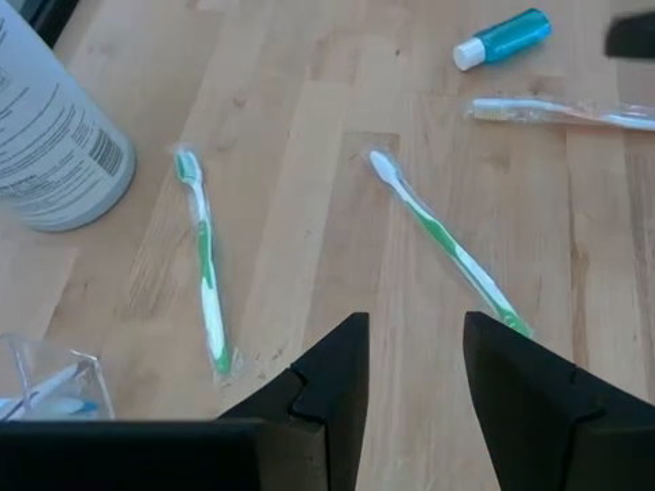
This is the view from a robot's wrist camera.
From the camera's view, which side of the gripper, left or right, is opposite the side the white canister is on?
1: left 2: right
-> 2
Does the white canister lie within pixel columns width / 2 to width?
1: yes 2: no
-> 2
